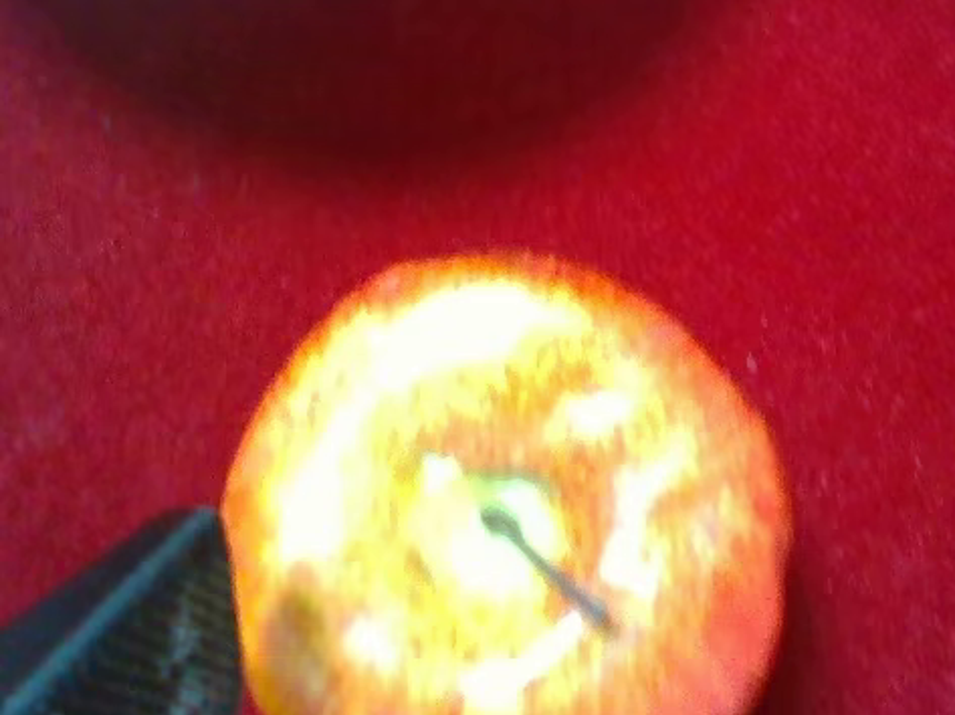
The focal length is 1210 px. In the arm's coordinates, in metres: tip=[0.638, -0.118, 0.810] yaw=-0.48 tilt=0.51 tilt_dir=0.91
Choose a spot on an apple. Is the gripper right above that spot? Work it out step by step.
Apple: pixel (507, 516)
Going straight down, the gripper lands at: (665, 565)
Error right in the image ≈ -0.018 m
Error up in the image ≈ 0.005 m
Image right, in the arm's axes = (cos(yaw), sin(yaw)) = (cos(-0.48), sin(-0.48)) = (0.887, -0.462)
Image up, in the arm's axes = (-sin(yaw), cos(yaw)) = (0.462, 0.887)
Move = error right × image right + error up × image up = -0.018 × (0.887, -0.462) + 0.005 × (0.462, 0.887) = (-0.014, 0.013) m
New position = tip + move = (0.638, -0.118) + (-0.014, 0.013) = (0.624, -0.105) m
Distance to move = √((-0.014)² + 0.013²) = 0.019 m
Lined up (within 0.02 m)? 0.019 < 0.02, so yes
